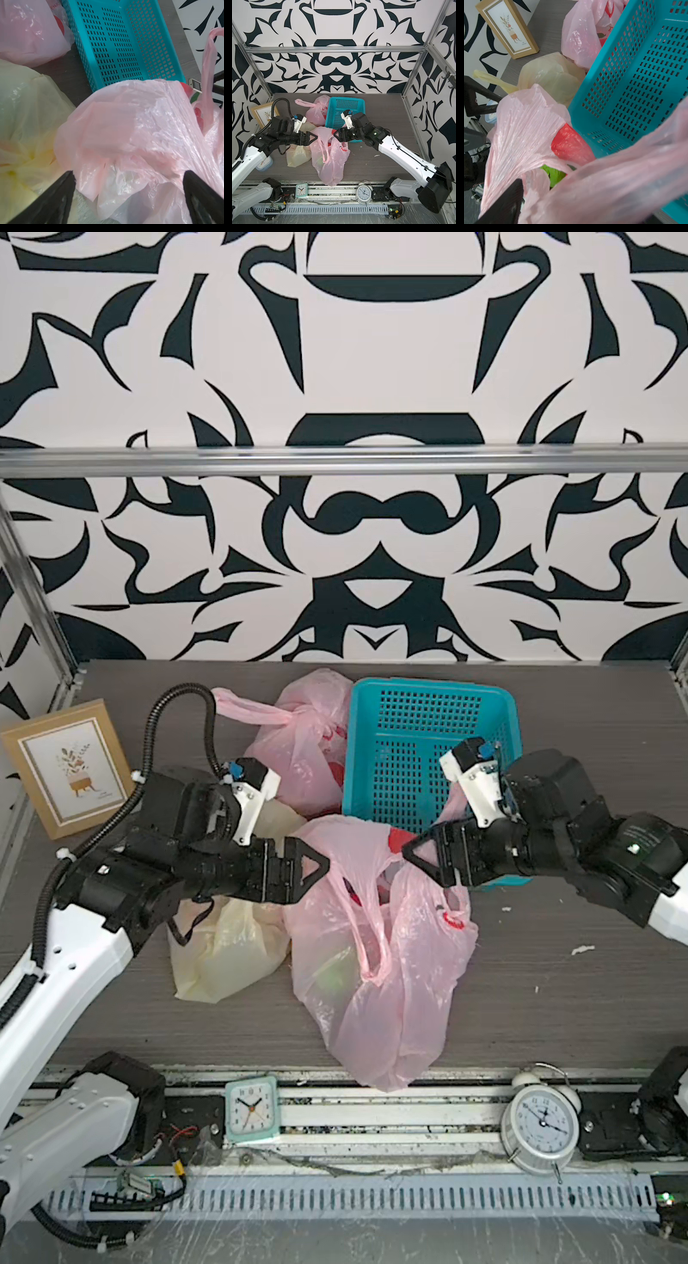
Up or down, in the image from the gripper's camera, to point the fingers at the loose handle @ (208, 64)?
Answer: up
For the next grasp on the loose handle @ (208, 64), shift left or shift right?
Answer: right
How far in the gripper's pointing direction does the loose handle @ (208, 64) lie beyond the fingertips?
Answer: 11.8 centimeters
